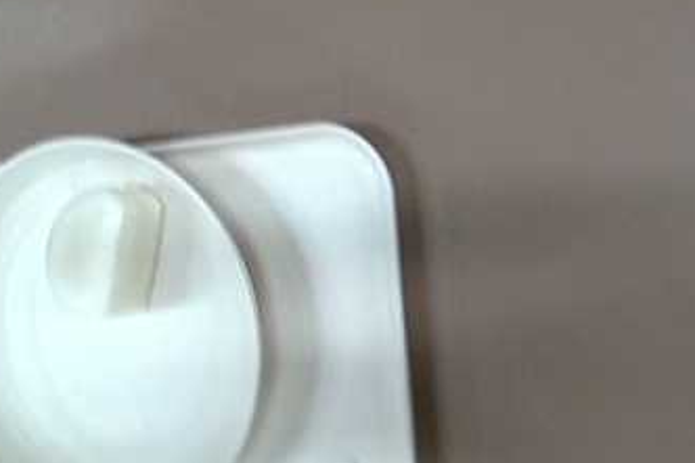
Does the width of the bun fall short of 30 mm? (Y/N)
N
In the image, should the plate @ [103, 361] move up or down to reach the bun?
Up
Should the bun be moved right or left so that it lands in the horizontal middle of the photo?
Right
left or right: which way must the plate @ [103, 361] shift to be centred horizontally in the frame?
Right
